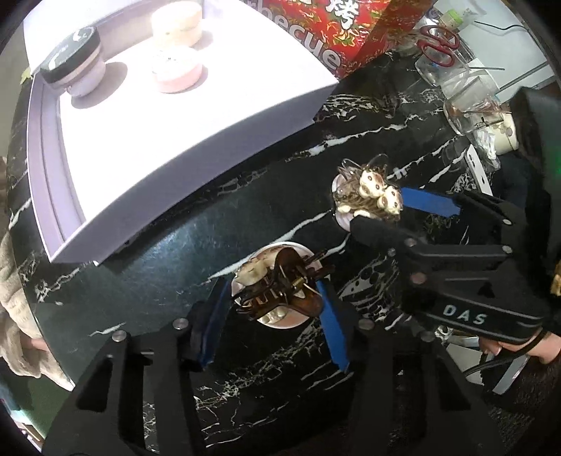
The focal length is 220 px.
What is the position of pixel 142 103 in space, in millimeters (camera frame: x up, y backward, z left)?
(108, -144, 118)

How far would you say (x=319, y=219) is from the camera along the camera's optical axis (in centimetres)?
17.2

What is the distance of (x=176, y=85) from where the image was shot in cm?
14.2

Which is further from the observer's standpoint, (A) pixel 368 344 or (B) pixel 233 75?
(B) pixel 233 75

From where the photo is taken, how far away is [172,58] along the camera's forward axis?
0.432 ft

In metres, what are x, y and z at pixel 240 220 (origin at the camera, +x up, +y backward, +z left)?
(0.003, -0.157, 0.025)

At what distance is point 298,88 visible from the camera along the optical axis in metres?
0.116

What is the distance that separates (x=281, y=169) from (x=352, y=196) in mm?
61

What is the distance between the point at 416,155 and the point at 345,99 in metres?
0.112

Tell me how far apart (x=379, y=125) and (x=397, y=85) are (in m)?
0.119

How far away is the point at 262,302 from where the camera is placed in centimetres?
11.0

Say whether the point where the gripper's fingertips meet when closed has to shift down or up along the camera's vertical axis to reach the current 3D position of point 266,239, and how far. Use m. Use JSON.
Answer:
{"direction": "up", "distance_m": 0.024}

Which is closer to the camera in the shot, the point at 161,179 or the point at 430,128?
the point at 161,179

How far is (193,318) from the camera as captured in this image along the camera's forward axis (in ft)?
0.254

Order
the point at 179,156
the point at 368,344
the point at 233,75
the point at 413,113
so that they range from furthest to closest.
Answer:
the point at 413,113
the point at 233,75
the point at 179,156
the point at 368,344

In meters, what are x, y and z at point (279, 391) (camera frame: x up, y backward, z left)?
(-0.145, -0.146, -0.005)

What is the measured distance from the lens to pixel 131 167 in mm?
89

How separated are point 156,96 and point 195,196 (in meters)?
0.105

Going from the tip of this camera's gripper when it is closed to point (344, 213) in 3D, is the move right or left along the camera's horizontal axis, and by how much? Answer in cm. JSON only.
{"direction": "right", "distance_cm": 5.7}

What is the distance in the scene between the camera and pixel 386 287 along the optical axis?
18.1cm

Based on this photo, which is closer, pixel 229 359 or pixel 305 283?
pixel 305 283

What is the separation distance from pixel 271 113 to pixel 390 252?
0.106 m

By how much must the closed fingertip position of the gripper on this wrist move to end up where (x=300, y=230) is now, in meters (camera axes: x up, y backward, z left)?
(0.030, -0.036, -0.021)

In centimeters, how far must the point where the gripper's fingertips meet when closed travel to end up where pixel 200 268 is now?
5.5

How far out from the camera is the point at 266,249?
0.456 ft

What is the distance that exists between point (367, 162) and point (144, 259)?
0.698ft

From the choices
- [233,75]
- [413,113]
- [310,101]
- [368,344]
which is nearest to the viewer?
[368,344]
